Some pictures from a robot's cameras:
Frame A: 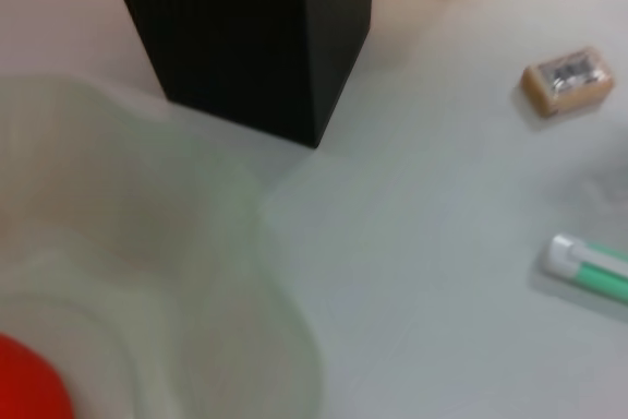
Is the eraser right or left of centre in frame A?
right
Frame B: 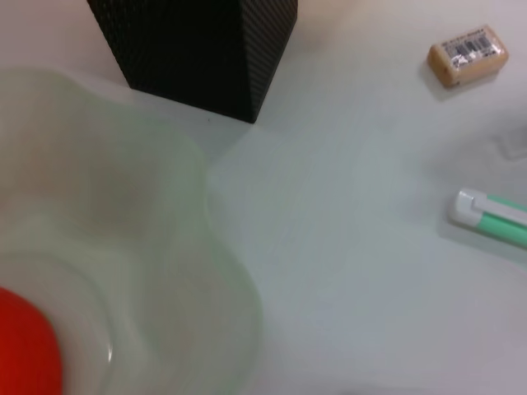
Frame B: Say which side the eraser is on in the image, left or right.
right
